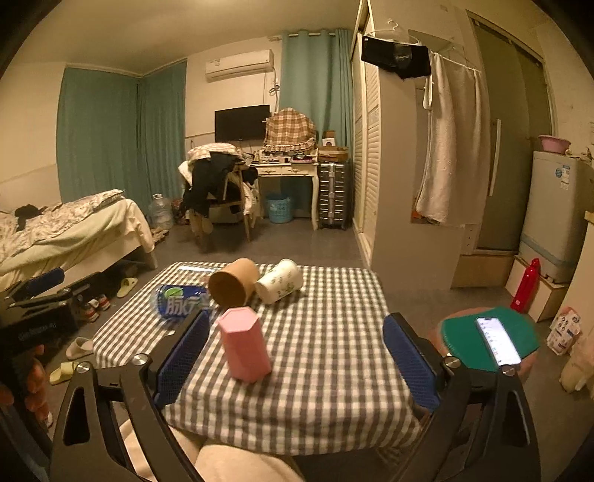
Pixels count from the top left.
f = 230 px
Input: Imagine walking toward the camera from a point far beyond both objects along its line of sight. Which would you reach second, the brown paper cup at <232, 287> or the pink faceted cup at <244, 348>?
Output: The pink faceted cup.
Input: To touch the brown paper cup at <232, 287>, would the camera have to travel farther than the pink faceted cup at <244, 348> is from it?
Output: Yes.
